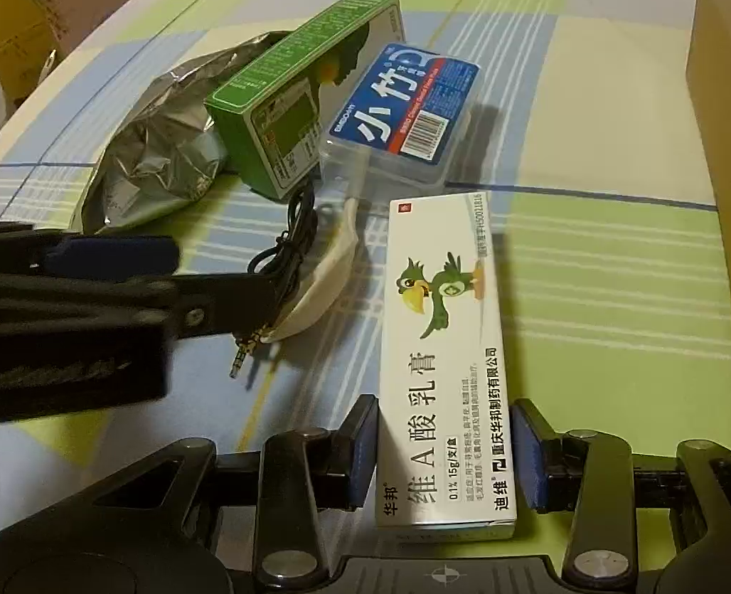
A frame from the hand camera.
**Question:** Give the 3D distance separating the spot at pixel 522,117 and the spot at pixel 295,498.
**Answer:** 9.4 inches.

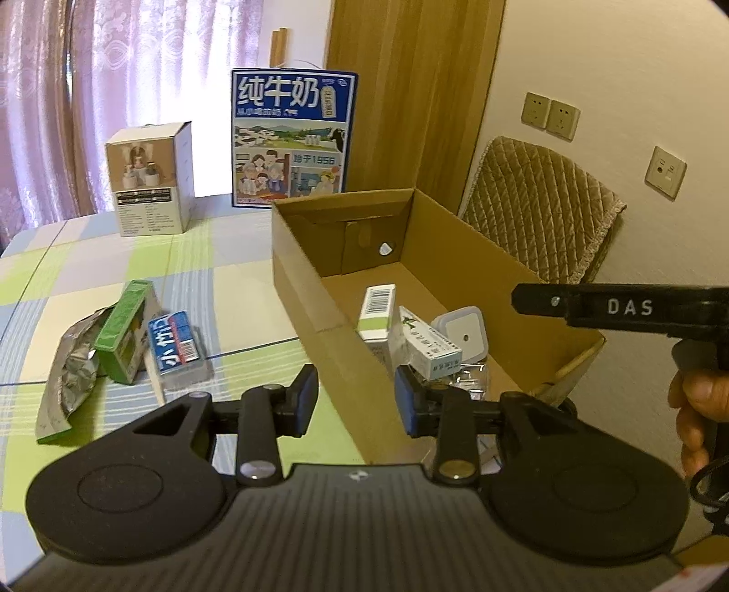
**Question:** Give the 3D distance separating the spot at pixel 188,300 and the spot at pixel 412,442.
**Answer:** 14.1 inches.

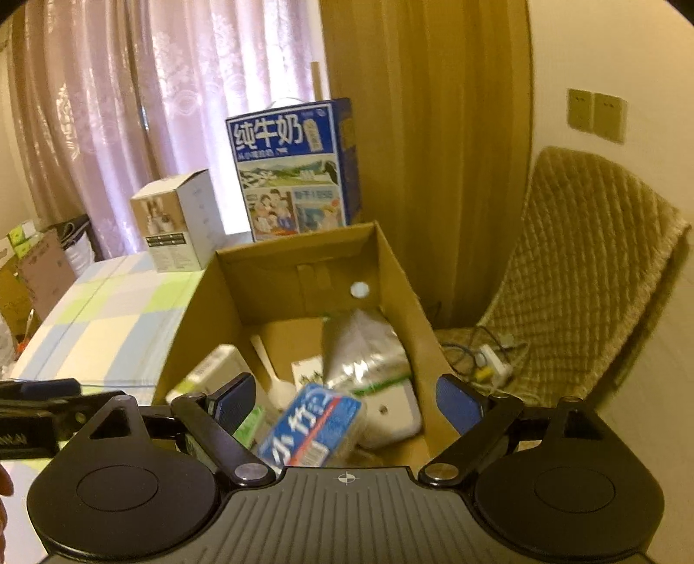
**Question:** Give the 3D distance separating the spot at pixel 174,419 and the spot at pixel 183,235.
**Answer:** 23.4 inches.

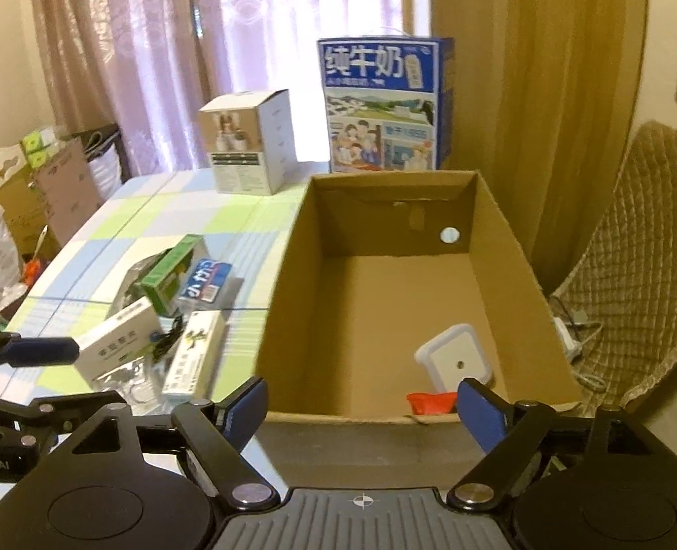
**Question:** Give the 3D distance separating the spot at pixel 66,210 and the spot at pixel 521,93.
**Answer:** 60.7 inches.

